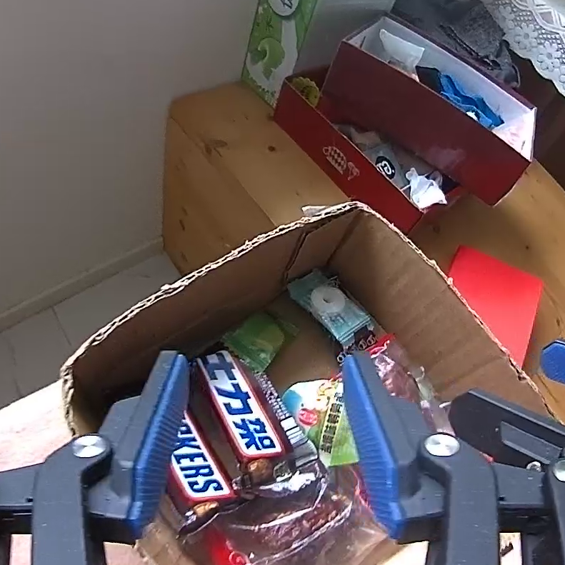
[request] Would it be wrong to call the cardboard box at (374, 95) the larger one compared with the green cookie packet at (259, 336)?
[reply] no
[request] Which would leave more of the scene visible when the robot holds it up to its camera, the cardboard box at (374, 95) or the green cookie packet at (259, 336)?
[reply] the green cookie packet
